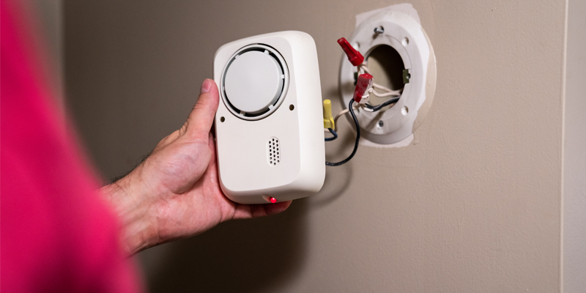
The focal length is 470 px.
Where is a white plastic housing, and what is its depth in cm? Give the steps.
Location: (269, 118)
Opposite edges: (268, 34), (269, 200)
Size in the image = √((269 - 268)² + (200 - 34)²) = 166 px
Real size ≈ 14.8 cm
Depth = focal length · real size / size in the image = 470 · 14.8 / 166 = 41.9 cm
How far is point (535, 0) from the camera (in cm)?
37.9
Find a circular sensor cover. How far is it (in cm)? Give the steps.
Location: (254, 82)
Opposite edges: (242, 118), (266, 46)
Size in the image = √((266 - 242)² + (118 - 46)²) = 76 px
Real size ≈ 6.9 cm
Depth = focal length · real size / size in the image = 470 · 6.9 / 76 = 42.7 cm
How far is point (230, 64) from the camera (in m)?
0.446
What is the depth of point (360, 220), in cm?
49.5
